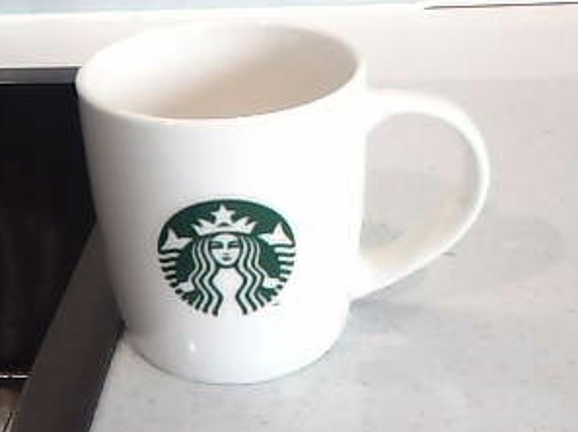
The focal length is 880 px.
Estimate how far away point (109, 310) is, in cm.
30.2
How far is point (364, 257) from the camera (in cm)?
29.4
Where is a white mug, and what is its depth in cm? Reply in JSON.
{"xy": [232, 195], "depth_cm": 22.2}
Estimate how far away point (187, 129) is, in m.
0.211
